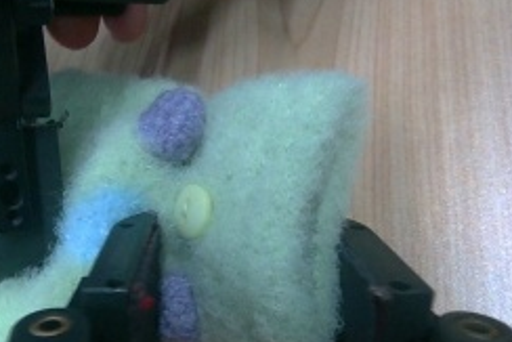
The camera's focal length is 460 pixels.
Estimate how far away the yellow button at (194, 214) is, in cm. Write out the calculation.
Actual span ≈ 1.1 cm
Opposite edges: (194, 185), (194, 238)
Span in pixels = 238 − 185 = 53 px
Depth = focal length × actual span / span in pixels = 460 × 1.1 / 53 = 9.5 cm
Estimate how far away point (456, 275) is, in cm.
9.9
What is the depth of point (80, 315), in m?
0.069
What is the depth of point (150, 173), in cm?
9.7
